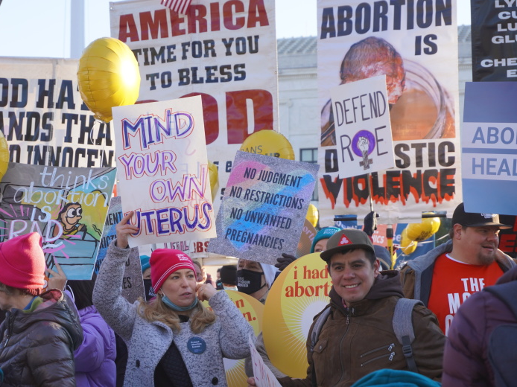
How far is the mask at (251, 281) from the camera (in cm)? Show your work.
Edge pixels: (236, 274), (263, 274)
True size ≈ 12.7 cm
Size in the image = 263 − 236 = 27 px
Focal length ≈ 1310 px
Depth = focal length × true size ÷ size in the image = 1310 × 12.7 ÷ 27 = 616.2 cm
